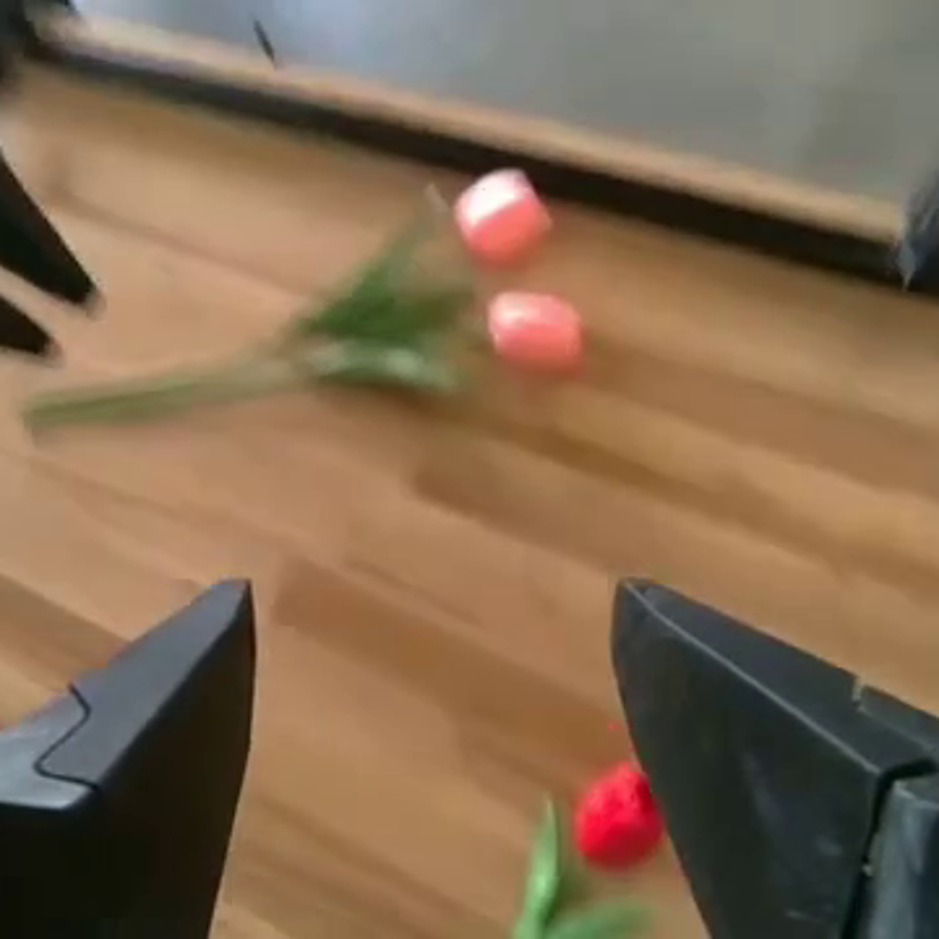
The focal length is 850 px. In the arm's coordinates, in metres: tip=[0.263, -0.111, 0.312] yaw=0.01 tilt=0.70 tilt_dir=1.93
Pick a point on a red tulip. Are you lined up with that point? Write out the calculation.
Red tulip: at (619, 820)
Spot straight below the gripper: (582, 692)
Gap right in the image ~ 0.014 m
Gap up in the image ~ -0.054 m
Image right, in the arm's axes = (cos(yaw), sin(yaw)) = (cos(0.01), sin(0.01)) = (1.000, 0.010)
Image up, in the arm's axes = (-sin(yaw), cos(yaw)) = (-0.010, 1.000)
Move = gap right * image right + gap up * image up = 0.014 * (1.000, 0.010) + (-0.054) * (-0.010, 1.000) = (0.015, -0.054) m
New position = tip + move = (0.263, -0.111) + (0.015, -0.054) = (0.278, -0.165) m
Length of the move = sqrt(0.015**2 + (-0.054)**2) = 0.056 m
Lined up (within 0.02 m)? 0.056 >= 0.02, so no
